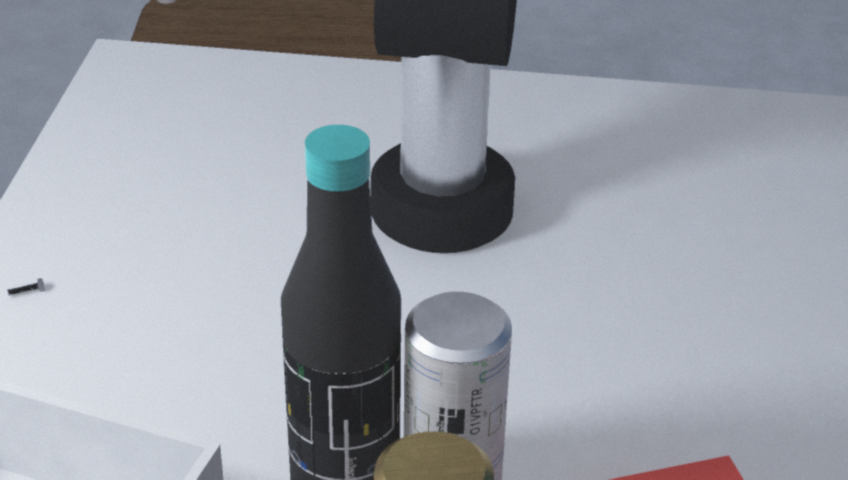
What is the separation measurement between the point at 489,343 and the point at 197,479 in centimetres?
16.1

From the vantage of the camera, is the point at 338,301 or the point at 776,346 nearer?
the point at 338,301

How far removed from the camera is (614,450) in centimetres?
86.0

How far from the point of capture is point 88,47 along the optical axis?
2764 mm

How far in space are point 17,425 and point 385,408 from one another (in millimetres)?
203

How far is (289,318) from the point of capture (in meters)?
0.731

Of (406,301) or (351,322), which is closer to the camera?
(351,322)

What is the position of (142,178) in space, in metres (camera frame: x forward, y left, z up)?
(1.067, 0.200, 0.044)

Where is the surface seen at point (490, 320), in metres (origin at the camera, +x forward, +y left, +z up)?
(0.740, -0.033, -0.040)

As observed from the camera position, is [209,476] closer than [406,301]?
Yes

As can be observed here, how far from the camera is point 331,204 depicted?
693mm

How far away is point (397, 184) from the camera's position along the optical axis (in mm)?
1006

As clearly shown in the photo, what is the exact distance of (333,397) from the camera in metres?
0.745

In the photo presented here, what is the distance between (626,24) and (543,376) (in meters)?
2.042

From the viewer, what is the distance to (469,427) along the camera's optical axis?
74.9cm

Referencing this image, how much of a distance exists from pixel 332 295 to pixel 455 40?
0.840 ft

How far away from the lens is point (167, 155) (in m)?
1.091
